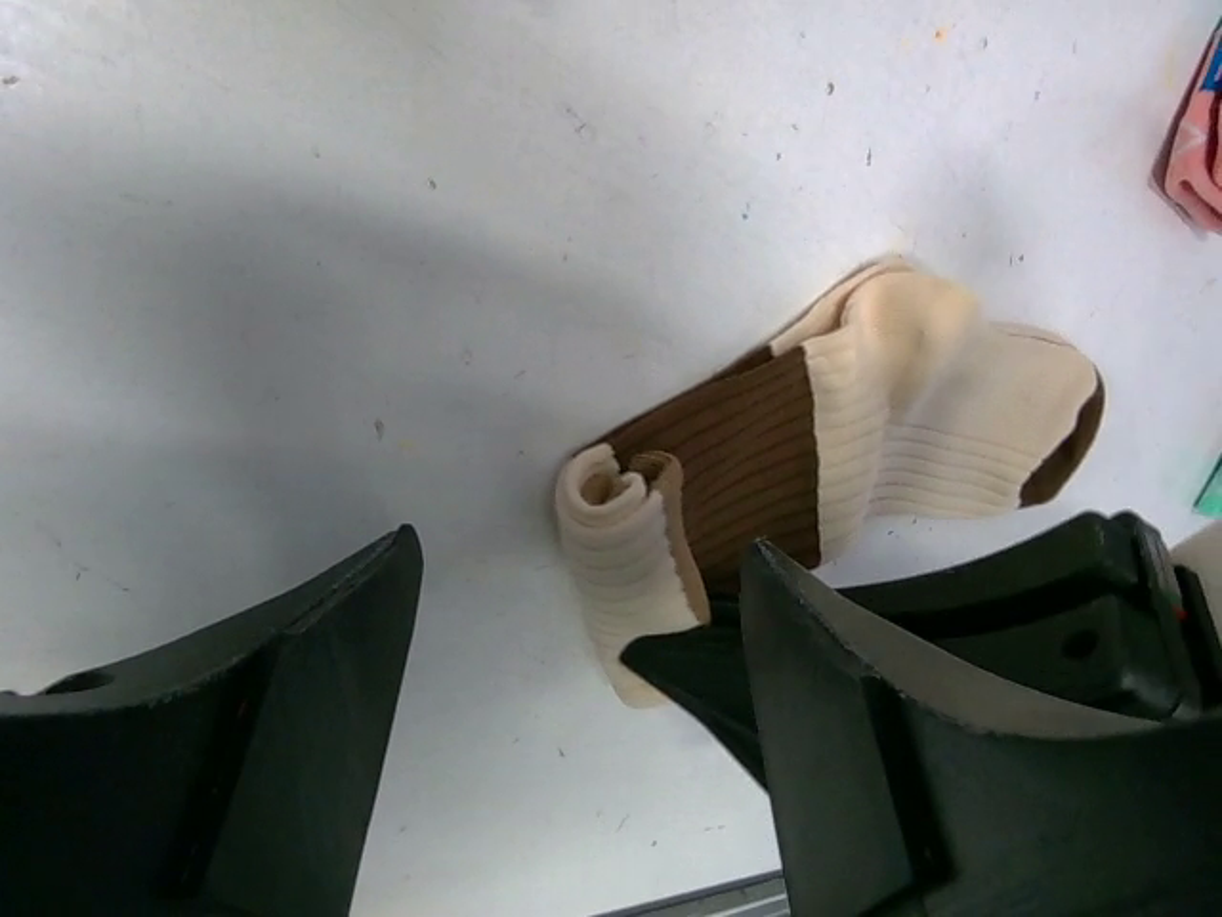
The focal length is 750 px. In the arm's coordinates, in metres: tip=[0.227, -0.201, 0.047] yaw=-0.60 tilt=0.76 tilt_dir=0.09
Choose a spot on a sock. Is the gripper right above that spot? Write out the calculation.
Sock: pixel (892, 402)
Where the gripper would land: (485, 479)
Gap right in the picture: about 0.135 m
Gap up in the picture: about -0.003 m
Picture right, in the arm's axes = (cos(yaw), sin(yaw)) = (cos(-0.60), sin(-0.60)) = (0.825, -0.565)
Picture up, in the arm's axes = (-sin(yaw), cos(yaw)) = (0.565, 0.825)
Move = gap right * picture right + gap up * picture up = 0.135 * (0.825, -0.565) + (-0.003) * (0.565, 0.825) = (0.110, -0.079) m
Target = tip + move = (0.227, -0.201) + (0.110, -0.079) = (0.337, -0.280) m
Length of the move = sqrt(0.110^2 + (-0.079)^2) = 0.135 m
Lined up (within 0.02 m)? 0.135 >= 0.02, so no
